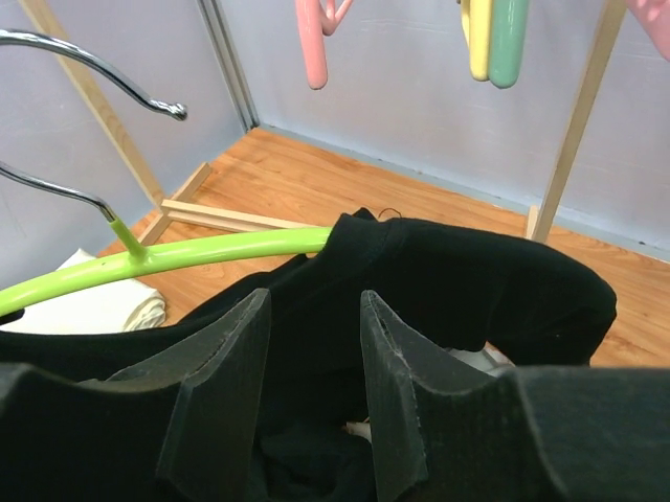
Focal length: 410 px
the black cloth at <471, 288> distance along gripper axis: 2.2 cm
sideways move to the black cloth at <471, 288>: right: 6.9 cm
